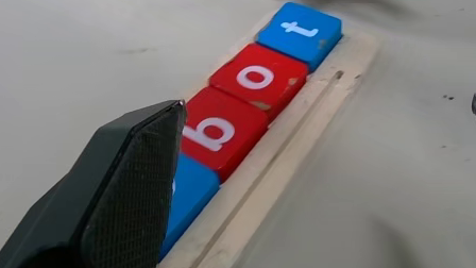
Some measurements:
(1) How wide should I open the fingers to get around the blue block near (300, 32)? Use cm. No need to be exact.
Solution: About 3 cm.
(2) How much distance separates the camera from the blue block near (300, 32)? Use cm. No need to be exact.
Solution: Maybe 19 cm.
